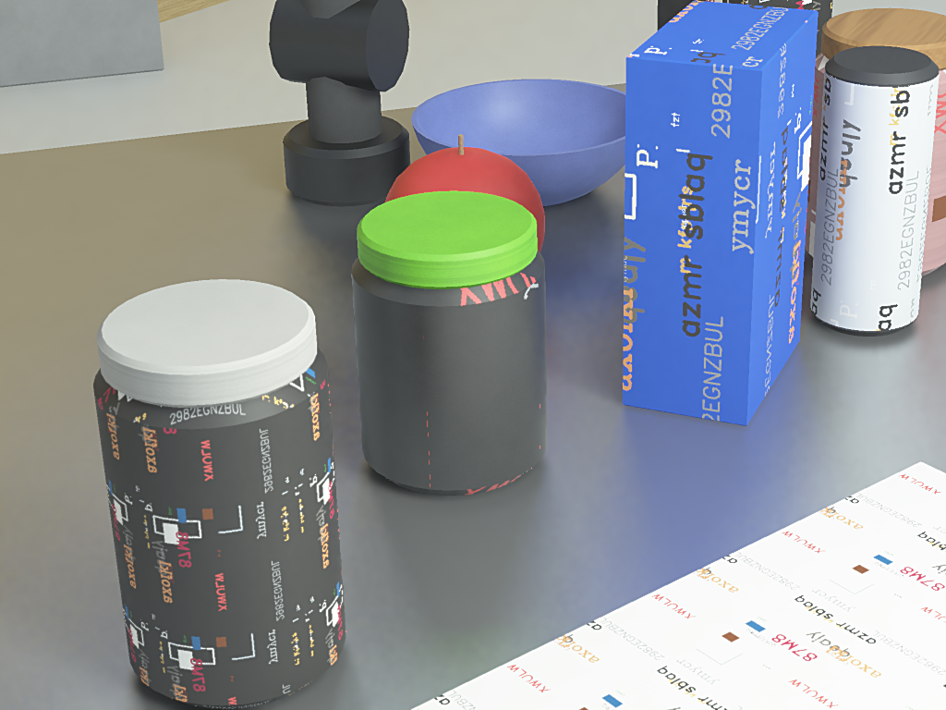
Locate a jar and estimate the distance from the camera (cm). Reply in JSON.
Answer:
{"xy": [451, 341], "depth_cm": 73.3}

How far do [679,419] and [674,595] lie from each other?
0.473 feet

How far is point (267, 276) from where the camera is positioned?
38.81 inches

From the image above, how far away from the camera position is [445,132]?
3.646 feet

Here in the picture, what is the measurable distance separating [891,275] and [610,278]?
158 mm

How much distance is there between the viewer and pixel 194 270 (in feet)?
3.270

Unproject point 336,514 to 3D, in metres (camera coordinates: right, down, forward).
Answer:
(-0.048, 0.056, 0.645)

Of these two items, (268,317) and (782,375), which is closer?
(268,317)

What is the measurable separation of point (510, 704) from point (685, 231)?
0.803 ft

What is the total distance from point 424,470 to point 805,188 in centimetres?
23.5

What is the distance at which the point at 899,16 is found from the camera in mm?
949

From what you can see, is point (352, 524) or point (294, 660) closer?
point (294, 660)

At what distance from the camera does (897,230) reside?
2.857 ft

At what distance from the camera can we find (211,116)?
3.221 m

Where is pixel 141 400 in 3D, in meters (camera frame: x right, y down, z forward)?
(-0.108, 0.015, 0.592)

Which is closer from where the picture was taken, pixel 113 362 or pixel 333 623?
pixel 113 362

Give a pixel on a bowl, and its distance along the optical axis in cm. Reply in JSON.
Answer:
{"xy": [534, 129], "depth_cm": 113.5}

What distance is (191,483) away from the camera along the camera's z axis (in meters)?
0.595

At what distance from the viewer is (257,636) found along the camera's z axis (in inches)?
24.58
